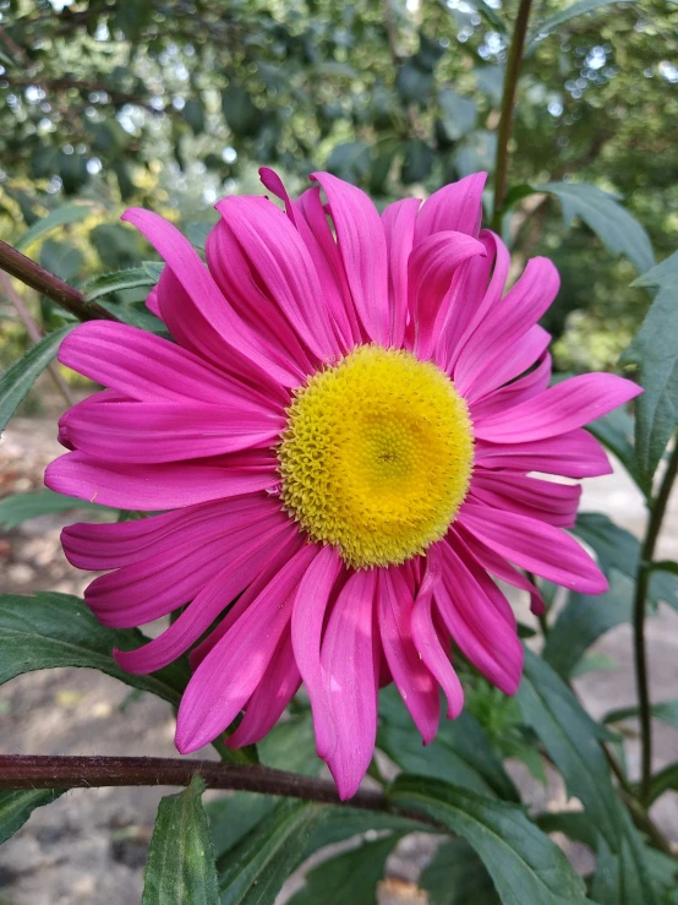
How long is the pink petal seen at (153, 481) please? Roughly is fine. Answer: close to 27 millimeters
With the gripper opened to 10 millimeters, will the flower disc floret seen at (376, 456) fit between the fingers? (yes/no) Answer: No
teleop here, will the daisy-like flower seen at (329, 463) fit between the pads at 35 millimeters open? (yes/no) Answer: No
